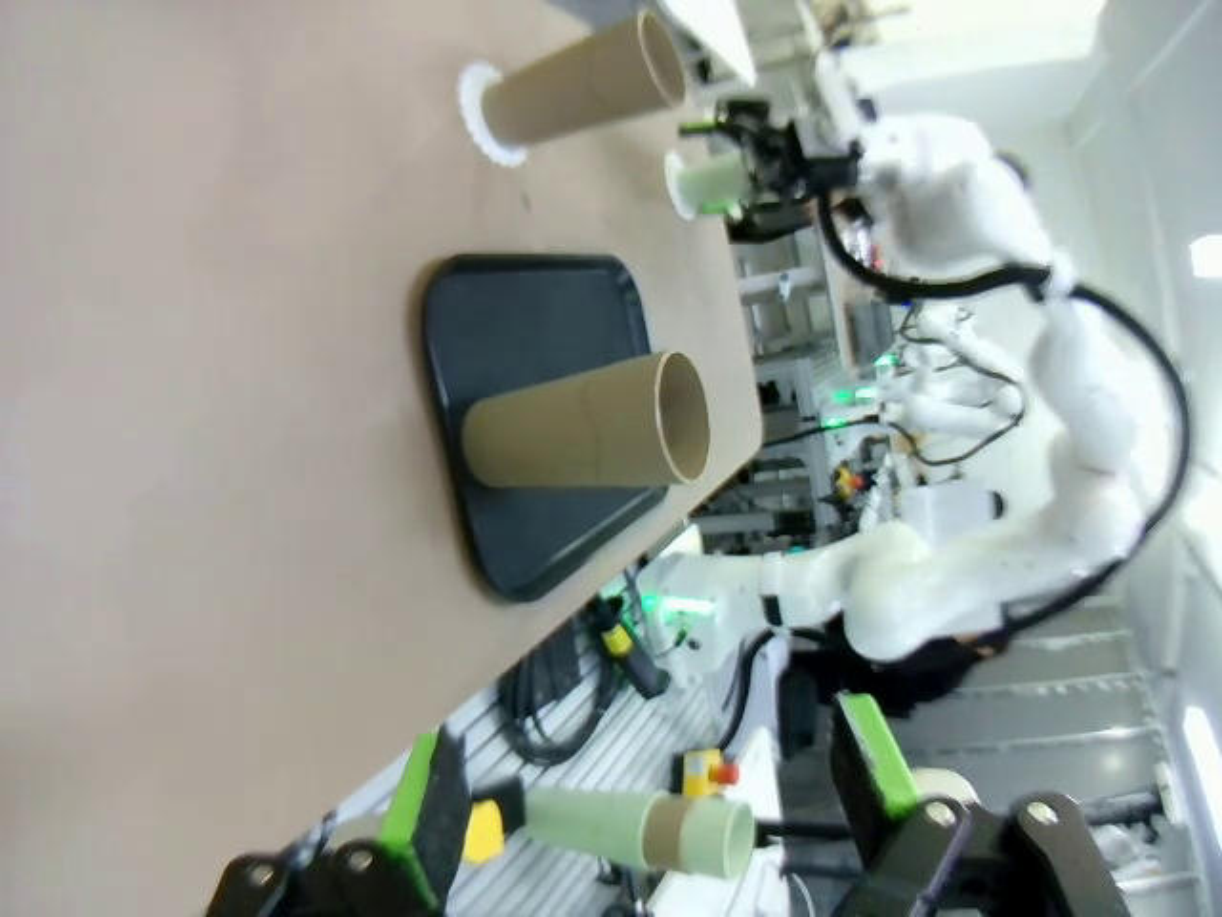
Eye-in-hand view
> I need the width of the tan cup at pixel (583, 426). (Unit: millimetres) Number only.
72
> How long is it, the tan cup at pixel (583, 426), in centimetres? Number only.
17.2
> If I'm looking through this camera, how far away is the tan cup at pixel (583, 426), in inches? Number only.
16.6
